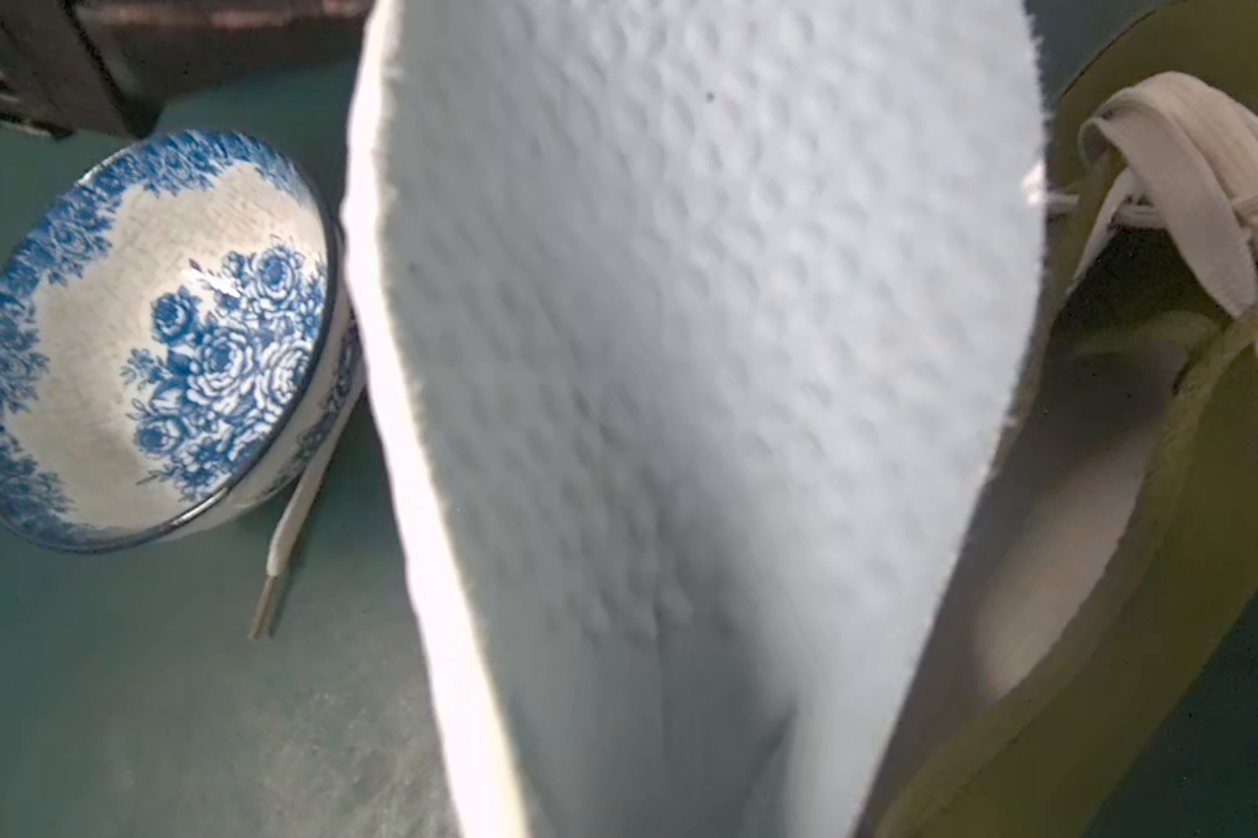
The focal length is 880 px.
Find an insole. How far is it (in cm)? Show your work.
Location: (694, 233)
Edges: (383, 437), (1000, 423)
Span in pixels = sqrt((1000 - 383)**2 + (437 - 423)**2) = 617 px
Physical span ~ 6.2 cm
Depth = focal length * physical span / span in pixels = 880 * 6.2 / 617 = 8.8 cm
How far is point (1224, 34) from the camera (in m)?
0.218
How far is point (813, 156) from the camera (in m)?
0.097
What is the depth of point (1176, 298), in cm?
18.4
